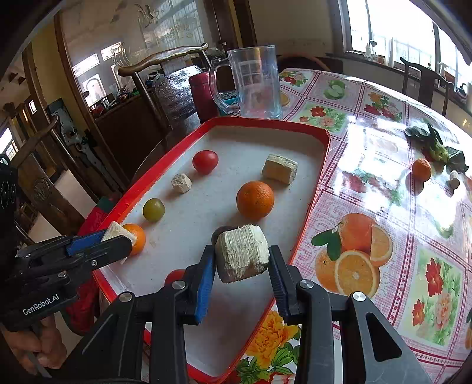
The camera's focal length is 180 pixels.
Q: Assuming they are the same real size, which would fill less of this camera's frame, the orange at 255,200 or the white wedge?
A: the orange
Q: A helper must lay a rope straight from the camera to one object. Which requires the longest rope, the orange at 255,200 or the white wedge?
A: the orange
